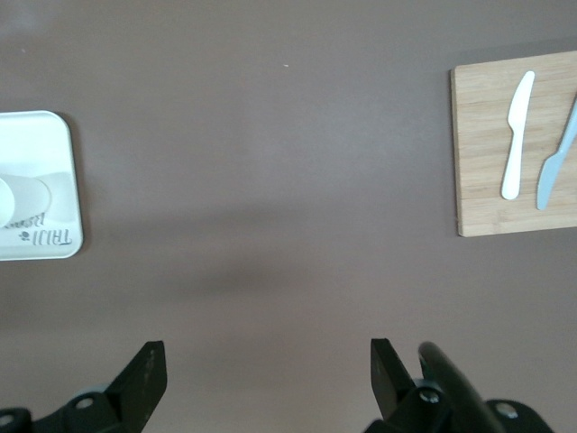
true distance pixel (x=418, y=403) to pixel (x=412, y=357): 498 mm
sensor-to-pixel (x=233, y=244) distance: 530 mm
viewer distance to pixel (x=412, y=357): 544 mm
